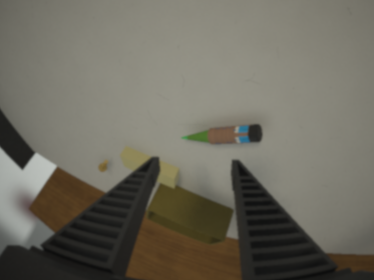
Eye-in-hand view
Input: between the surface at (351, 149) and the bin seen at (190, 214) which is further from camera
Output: The bin seen at (190, 214)
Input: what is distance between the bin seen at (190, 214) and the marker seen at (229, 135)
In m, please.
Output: 0.202 m
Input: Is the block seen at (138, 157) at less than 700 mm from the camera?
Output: Yes
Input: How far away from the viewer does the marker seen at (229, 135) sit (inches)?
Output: 7.4 in
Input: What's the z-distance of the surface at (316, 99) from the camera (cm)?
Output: 14.0 cm
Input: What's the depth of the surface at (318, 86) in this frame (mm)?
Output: 131 mm
